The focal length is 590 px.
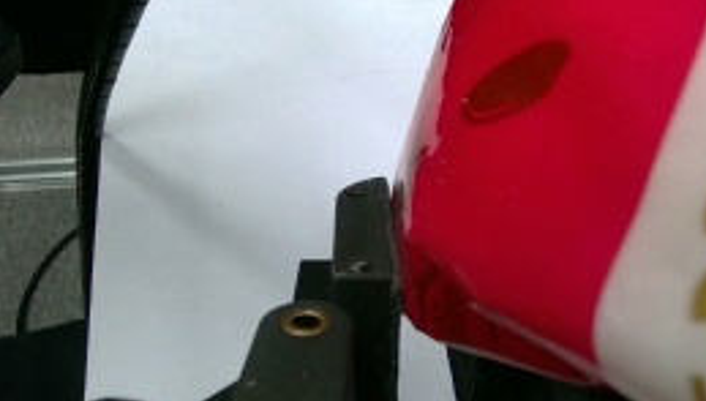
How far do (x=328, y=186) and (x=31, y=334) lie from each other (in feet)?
0.62

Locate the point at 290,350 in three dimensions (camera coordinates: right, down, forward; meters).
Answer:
(-0.007, 0.017, 0.069)

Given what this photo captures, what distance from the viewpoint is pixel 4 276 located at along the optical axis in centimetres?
101.9

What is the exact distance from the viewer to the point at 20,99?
1330 millimetres

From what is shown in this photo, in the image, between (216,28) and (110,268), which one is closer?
(110,268)

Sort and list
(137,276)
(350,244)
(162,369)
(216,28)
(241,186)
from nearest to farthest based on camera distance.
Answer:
(350,244) → (162,369) → (137,276) → (241,186) → (216,28)

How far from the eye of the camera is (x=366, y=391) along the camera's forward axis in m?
0.08

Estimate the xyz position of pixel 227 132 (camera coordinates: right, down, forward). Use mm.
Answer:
(-55, -30, 262)

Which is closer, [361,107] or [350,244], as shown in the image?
[350,244]

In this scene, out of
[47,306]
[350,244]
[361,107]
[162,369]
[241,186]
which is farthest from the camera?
[47,306]

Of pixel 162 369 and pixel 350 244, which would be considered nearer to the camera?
pixel 350 244

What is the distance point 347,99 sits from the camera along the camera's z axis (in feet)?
0.94

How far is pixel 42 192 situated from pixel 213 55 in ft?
3.31

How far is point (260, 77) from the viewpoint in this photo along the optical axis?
11.50 inches

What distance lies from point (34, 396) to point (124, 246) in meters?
0.11

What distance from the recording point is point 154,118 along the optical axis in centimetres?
26.4

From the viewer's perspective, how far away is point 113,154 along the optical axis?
0.805ft

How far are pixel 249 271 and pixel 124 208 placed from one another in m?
0.06

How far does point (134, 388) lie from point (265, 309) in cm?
4.7

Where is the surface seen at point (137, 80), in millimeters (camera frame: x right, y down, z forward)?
(-104, -58, 284)

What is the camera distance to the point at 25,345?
301 millimetres

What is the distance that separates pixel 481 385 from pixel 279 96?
0.23 metres

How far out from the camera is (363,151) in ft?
0.85
